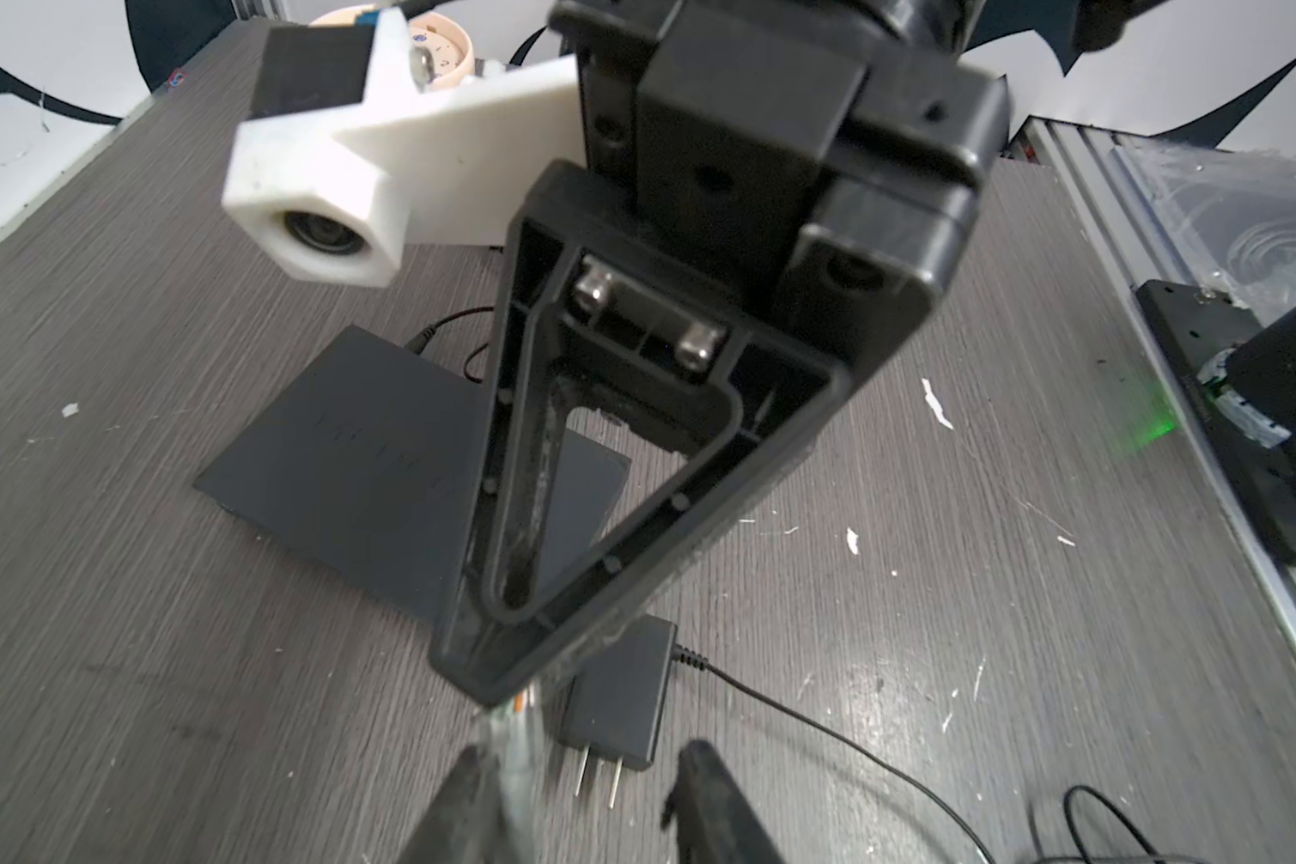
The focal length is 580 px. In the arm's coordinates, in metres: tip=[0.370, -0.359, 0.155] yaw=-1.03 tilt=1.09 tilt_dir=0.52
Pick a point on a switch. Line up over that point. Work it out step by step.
Switch: pixel (345, 465)
Spot straight below the gripper: (561, 844)
Offset right in the picture ≈ -0.097 m
Offset up in the picture ≈ 0.130 m
Picture right, in the arm's axes = (cos(yaw), sin(yaw)) = (cos(-1.03), sin(-1.03)) = (0.515, -0.857)
Picture up, in the arm's axes = (-sin(yaw), cos(yaw)) = (0.857, 0.515)
Move = offset right × picture right + offset up × picture up = -0.097 × (0.515, -0.857) + 0.130 × (0.857, 0.515) = (0.061, 0.150) m
Target = tip + move = (0.370, -0.359) + (0.061, 0.150) = (0.431, -0.209) m
Distance to move = √(0.061² + 0.150²) = 0.162 m
Lined up already (within 0.02 m)? 0.162 ≥ 0.02, so no
